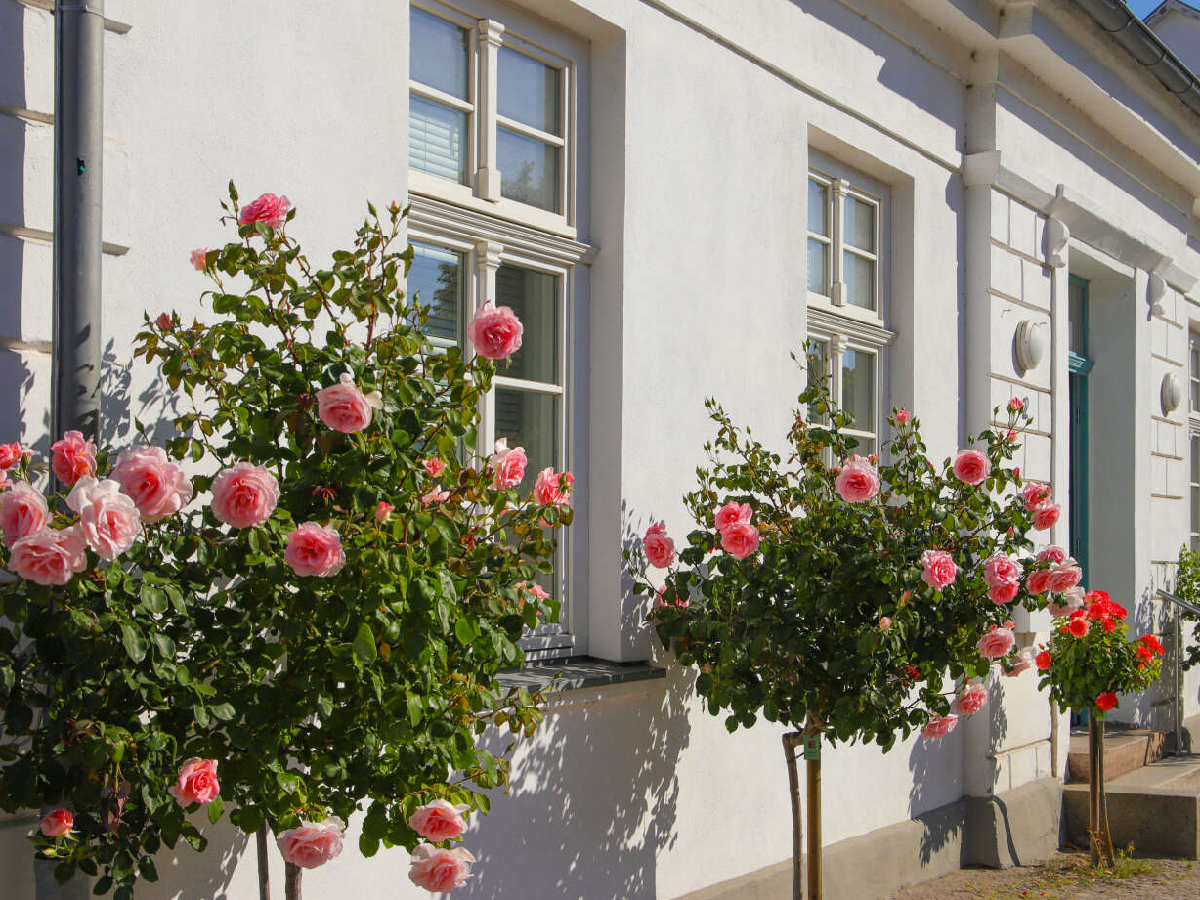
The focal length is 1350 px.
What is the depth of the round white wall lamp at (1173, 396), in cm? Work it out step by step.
Endpoints: (1170, 372), (1170, 414)
True size ≈ 31.4 cm
Size in the image = 414 − 372 = 42 px
Distance from the camera = focal length × true size / size in the image = 1350 × 31.4 / 42 = 1009.3 cm
